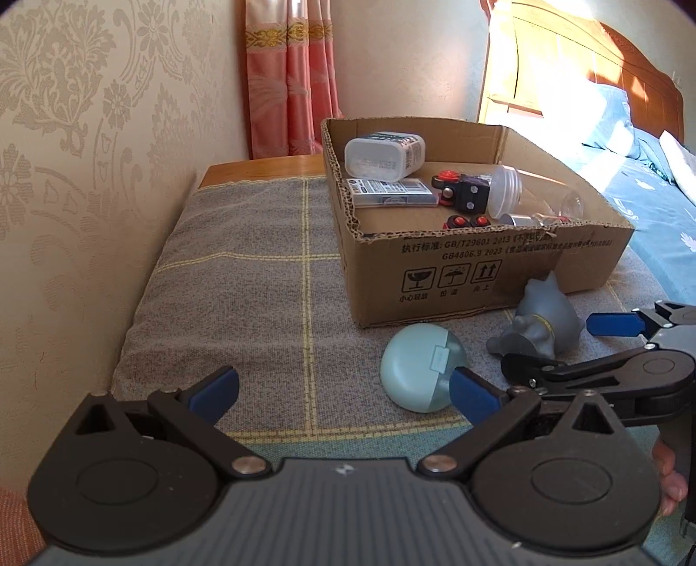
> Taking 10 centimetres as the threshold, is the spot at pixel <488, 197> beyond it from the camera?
Yes.
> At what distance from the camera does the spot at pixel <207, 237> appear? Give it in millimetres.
283 millimetres.
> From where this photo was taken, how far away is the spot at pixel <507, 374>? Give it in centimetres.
17.8 centimetres.
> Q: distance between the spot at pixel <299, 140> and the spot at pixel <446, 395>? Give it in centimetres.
80.9 centimetres.
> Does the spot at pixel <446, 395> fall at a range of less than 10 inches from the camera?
Yes.
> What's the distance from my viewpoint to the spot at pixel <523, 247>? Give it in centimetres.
18.5 centimetres.
